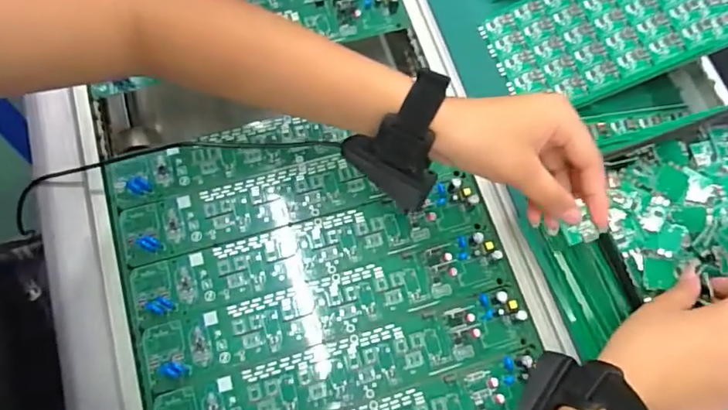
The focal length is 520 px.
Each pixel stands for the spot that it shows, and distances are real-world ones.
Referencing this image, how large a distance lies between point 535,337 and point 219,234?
0.847 ft

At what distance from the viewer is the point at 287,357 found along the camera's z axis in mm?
380

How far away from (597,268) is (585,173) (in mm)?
99

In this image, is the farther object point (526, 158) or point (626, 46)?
point (626, 46)

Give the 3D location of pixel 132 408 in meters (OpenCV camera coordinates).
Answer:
(-0.163, 0.143, 0.364)

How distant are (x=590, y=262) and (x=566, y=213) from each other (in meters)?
0.084

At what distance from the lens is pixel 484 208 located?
1.386ft

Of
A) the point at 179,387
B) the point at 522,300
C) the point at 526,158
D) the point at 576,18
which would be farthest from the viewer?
the point at 576,18

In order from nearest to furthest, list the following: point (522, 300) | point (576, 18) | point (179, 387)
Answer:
1. point (179, 387)
2. point (522, 300)
3. point (576, 18)

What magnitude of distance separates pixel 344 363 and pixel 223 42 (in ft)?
0.780

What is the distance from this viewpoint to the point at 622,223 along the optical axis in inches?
15.21

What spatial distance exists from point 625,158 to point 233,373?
339 mm

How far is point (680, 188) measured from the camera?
1.286 feet

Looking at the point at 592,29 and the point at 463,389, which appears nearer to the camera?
the point at 463,389

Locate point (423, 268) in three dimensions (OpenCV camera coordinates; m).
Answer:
(0.047, 0.050, 0.407)

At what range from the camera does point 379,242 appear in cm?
41.3

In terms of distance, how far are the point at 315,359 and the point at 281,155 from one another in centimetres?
16.6

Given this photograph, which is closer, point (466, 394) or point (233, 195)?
point (466, 394)

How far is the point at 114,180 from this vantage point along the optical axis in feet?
1.368

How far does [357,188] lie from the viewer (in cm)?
42.6

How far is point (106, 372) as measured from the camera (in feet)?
1.207

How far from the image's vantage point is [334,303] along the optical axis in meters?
0.395

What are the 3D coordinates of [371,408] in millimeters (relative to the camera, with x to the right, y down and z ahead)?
(5, 146, 372)
